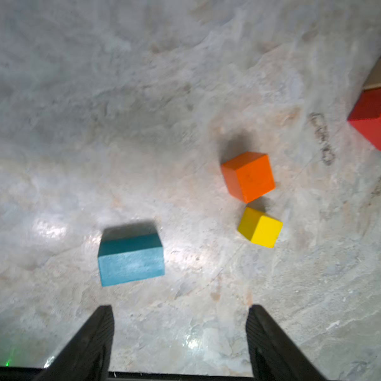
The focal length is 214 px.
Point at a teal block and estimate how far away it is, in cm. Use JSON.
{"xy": [131, 260], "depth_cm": 16.5}
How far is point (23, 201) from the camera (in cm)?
16.0
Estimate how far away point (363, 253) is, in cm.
26.0
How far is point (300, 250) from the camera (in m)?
0.23
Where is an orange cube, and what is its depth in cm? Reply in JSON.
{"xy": [248, 176], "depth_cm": 16.6}
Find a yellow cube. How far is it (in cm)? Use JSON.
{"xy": [260, 227], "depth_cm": 18.6}
